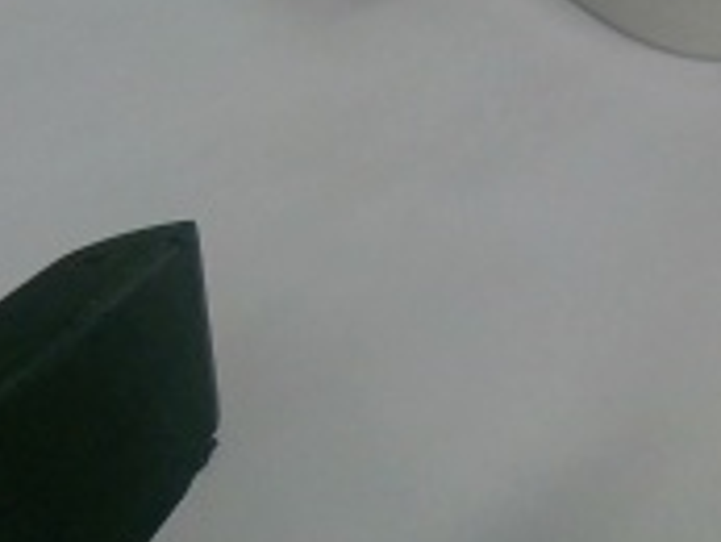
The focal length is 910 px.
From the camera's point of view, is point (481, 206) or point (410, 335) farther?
point (481, 206)

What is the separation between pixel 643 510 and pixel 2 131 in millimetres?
184

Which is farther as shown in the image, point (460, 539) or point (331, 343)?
point (331, 343)

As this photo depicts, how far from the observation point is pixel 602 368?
22.4 cm

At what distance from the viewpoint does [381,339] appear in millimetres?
223

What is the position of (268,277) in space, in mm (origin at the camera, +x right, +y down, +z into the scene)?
(-21, 1, 232)

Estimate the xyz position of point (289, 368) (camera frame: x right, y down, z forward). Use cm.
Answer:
(-1.5, 2.2, 21.6)

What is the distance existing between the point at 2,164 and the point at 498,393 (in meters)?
0.13

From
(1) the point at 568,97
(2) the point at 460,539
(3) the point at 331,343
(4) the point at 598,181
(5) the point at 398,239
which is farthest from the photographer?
(1) the point at 568,97

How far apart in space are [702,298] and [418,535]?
10.5 cm

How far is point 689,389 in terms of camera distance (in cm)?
22.2

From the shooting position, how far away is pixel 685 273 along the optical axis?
0.25 metres

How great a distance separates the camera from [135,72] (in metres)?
0.27

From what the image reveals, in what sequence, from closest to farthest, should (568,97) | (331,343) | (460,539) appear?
(460,539)
(331,343)
(568,97)

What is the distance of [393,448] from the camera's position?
0.21 meters

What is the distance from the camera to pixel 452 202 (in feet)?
0.83

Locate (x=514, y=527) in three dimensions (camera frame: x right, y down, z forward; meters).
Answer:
(0.033, 0.055, 0.197)

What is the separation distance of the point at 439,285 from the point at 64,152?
0.10 meters

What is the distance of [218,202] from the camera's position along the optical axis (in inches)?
9.61

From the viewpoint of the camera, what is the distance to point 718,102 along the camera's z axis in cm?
29.9

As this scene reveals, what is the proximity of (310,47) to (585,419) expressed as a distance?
0.15 m

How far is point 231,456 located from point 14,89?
123 millimetres

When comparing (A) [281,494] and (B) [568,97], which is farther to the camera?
(B) [568,97]
